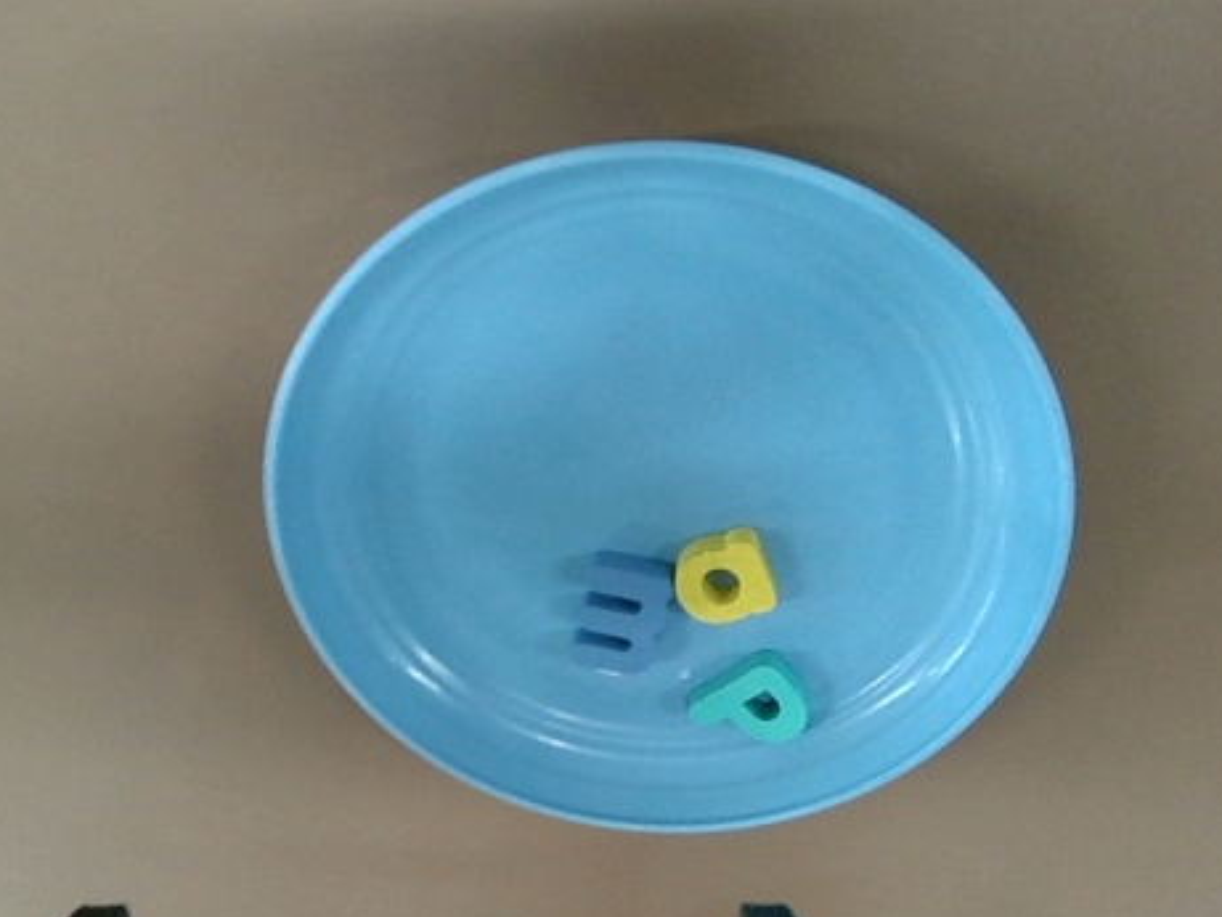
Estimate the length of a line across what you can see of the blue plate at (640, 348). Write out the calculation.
Actual size ≈ 19.2 cm
Edges: (266, 487), (1072, 487)
Apparent size = 1072 - 266 = 806 px
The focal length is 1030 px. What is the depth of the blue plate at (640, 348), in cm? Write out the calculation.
Depth = focal length * actual size / apparent size = 1030 * 19.2 / 806 = 24.5 cm
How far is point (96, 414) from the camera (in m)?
0.29
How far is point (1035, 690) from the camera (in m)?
0.29
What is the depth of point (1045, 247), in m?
0.23
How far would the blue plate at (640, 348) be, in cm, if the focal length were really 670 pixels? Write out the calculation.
Depth = focal length * actual size / apparent size = 670 * 19.2 / 806 = 16.0 cm
